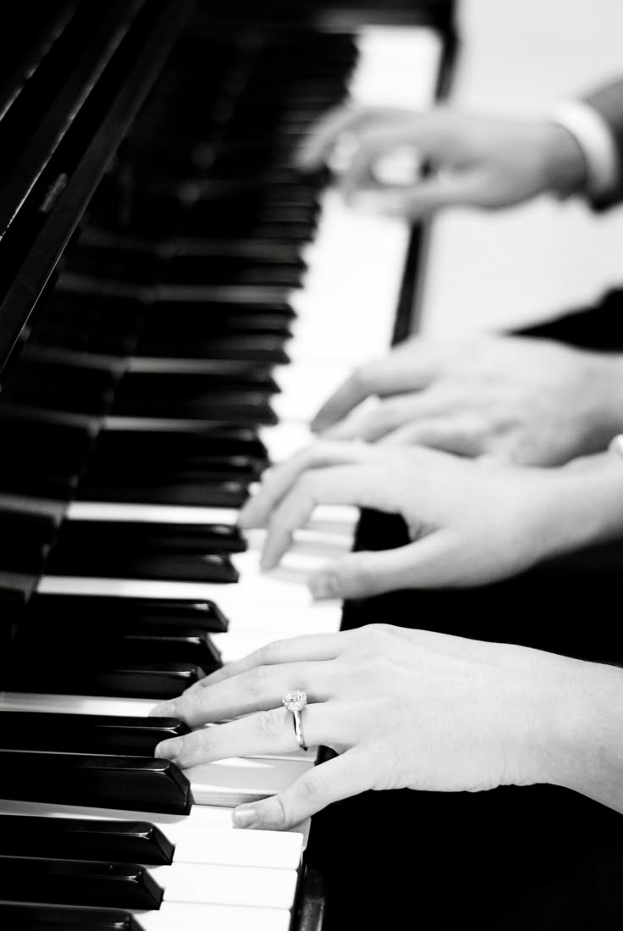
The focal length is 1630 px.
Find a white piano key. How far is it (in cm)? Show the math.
Position in the image: (148, 512)
Edges: (68, 510), (237, 516)
Span in the image = √((237 − 68)² + (516 − 510)²) = 169 px
True span ≈ 8.6 cm
Distance = focal length × true span / span in the image = 1630 × 8.6 / 169 = 82.9 cm
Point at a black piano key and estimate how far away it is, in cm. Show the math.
Position in the image: (107, 648)
Edges: (13, 648), (214, 646)
Span in the image = √((214 − 13)² + (648 − 646)²) = 201 px
True span ≈ 9.0 cm
Distance = focal length × true span / span in the image = 1630 × 9.0 / 201 = 73.0 cm
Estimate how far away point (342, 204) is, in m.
1.114
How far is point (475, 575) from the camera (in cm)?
79.6
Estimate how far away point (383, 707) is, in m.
0.675
